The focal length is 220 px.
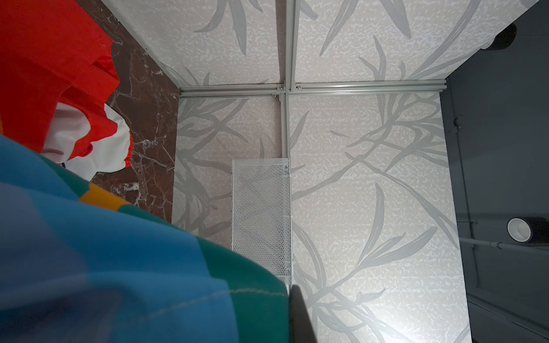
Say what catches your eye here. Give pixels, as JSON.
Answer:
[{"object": "rainbow-striped panel", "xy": [74, 249]}]

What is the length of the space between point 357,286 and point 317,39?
717mm

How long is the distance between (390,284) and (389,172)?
0.352 metres

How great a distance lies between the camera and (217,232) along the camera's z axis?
0.756 m

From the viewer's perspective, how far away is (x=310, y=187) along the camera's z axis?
0.764 meters

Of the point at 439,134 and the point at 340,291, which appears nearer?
the point at 340,291

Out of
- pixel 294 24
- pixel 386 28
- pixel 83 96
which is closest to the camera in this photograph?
pixel 83 96

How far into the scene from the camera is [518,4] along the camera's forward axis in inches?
19.01

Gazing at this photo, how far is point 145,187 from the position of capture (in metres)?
0.570

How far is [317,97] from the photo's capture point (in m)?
0.814

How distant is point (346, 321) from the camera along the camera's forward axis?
27.09 inches

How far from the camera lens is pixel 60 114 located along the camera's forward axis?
0.964 feet

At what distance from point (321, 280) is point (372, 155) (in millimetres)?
442

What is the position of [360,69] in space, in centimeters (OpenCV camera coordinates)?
(28.6, -31.6, 71.8)

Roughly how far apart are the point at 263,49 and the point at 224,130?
30.0cm

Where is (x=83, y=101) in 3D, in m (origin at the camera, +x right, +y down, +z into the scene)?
(-0.292, -0.100, 0.347)

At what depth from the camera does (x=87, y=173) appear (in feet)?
1.233

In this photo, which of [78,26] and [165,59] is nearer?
[78,26]
